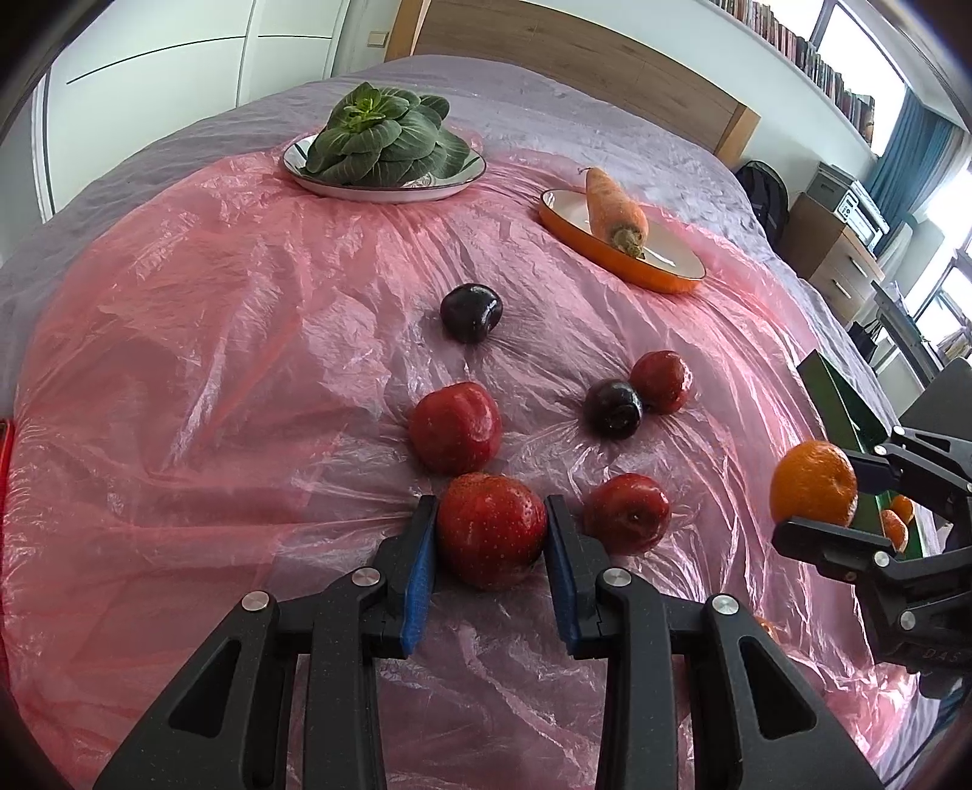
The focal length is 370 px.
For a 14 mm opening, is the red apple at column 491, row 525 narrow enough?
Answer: no
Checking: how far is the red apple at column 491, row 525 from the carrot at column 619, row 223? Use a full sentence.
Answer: Measured point to point, the red apple at column 491, row 525 and the carrot at column 619, row 223 are 263 mm apart.
